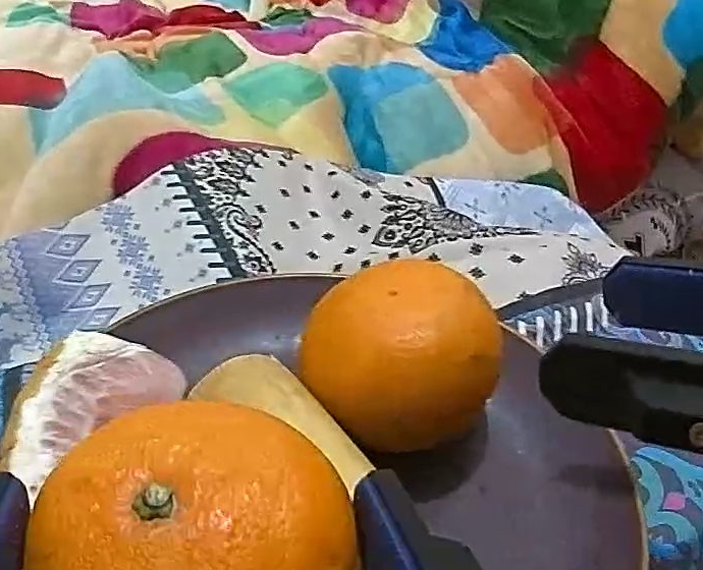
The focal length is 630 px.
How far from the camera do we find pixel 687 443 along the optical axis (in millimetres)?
101

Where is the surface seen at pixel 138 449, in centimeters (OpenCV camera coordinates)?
(-3.6, 2.9, 10.1)

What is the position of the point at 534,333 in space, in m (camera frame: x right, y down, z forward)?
(0.077, 0.019, 0.253)

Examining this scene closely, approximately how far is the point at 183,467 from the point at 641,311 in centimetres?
12.3

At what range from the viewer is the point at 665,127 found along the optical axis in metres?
0.550

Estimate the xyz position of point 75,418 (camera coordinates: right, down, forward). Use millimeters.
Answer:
(-76, 37, 160)

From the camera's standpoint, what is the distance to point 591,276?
0.282 meters

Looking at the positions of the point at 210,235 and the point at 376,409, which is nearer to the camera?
the point at 376,409

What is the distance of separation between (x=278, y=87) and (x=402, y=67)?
0.442 feet

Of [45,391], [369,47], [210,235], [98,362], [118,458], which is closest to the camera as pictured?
[118,458]

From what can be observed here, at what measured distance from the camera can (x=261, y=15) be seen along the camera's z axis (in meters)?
0.847

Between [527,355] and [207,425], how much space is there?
14.0 centimetres

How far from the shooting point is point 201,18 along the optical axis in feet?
2.500

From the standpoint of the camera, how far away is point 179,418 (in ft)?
0.356

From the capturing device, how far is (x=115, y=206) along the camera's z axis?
35.1 centimetres

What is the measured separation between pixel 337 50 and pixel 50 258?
35.3cm

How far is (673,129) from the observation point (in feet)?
1.849

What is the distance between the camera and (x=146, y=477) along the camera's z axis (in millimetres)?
96

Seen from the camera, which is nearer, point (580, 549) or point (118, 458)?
point (118, 458)

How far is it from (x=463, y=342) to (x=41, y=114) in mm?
401

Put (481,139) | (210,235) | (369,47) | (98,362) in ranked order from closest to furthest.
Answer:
(98,362), (210,235), (481,139), (369,47)

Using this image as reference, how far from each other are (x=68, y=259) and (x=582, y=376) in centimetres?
29.9

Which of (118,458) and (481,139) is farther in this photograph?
(481,139)
